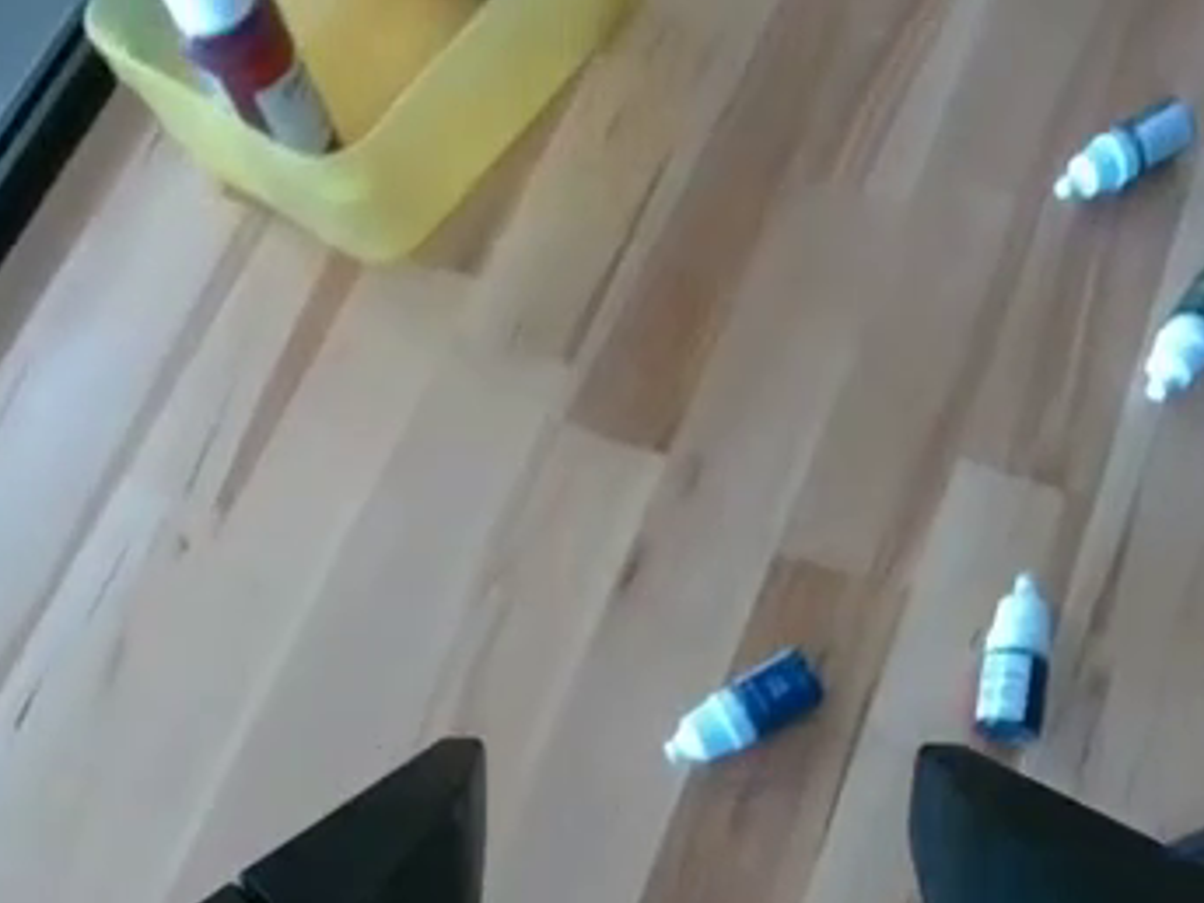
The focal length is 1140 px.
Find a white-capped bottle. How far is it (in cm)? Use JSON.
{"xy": [1153, 138], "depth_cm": 38.0}
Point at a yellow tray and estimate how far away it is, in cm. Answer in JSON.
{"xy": [369, 194], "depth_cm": 37.7}
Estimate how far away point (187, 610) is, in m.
0.379
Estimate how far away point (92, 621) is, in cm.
38.2
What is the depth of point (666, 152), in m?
0.423
